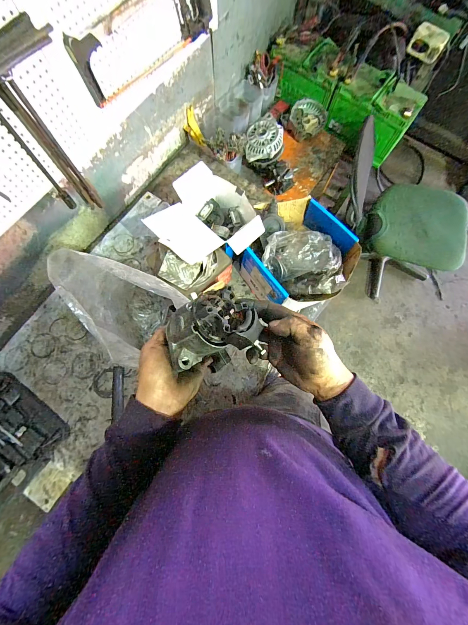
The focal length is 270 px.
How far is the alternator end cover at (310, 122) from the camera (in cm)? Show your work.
Opposite edges: (304, 98), (304, 139)
Real size ~ 16.7 cm
Size in the image = 139 - 98 = 41 px
Depth = focal length * real size / size in the image = 270 * 16.7 / 41 = 110.0 cm
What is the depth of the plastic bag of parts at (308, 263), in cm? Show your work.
Opposite edges: (262, 262), (342, 262)
Real size ~ 22.4 cm
Size in the image = 342 - 262 = 80 px
Depth = focal length * real size / size in the image = 270 * 22.4 / 80 = 75.6 cm
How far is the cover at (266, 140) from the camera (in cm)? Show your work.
Opposite edges: (264, 117), (264, 162)
Real size ~ 15.9 cm
Size in the image = 162 - 117 = 45 px
Depth = focal length * real size / size in the image = 270 * 15.9 / 45 = 95.4 cm
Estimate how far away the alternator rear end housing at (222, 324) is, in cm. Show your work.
Opposite edges: (165, 326), (266, 326)
Real size ~ 13.2 cm
Size in the image = 266 - 165 = 101 px
Depth = focal length * real size / size in the image = 270 * 13.2 / 101 = 35.3 cm
